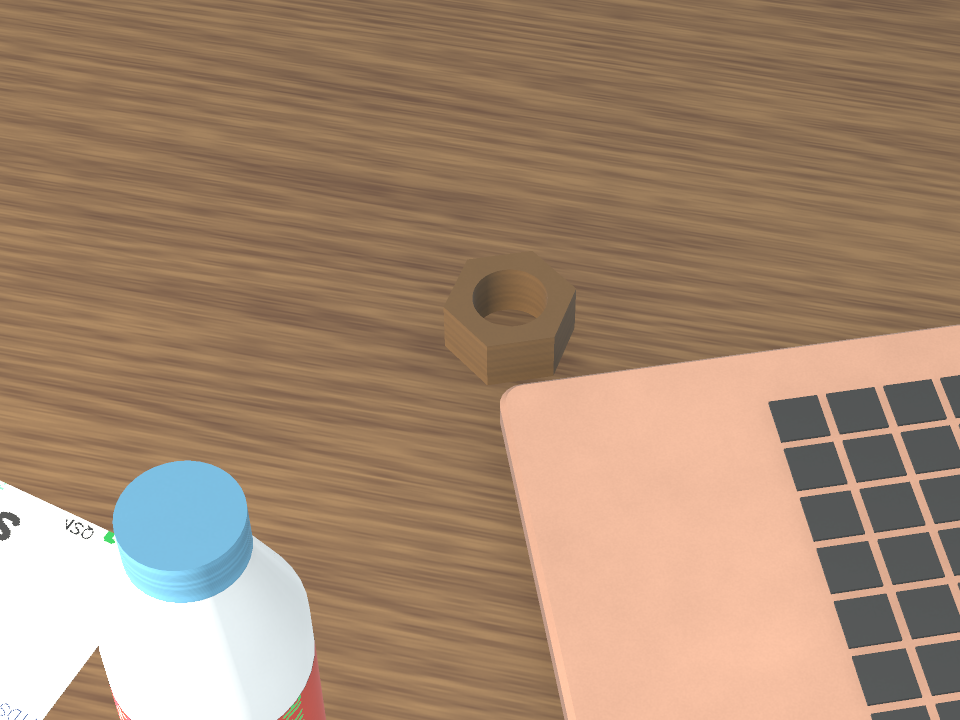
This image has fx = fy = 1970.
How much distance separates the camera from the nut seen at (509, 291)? The depth of the nut seen at (509, 291) is 26 in.
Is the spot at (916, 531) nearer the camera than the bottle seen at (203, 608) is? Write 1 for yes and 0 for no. 0
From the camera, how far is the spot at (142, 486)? The distance from the camera to the spot at (142, 486) is 18 in.
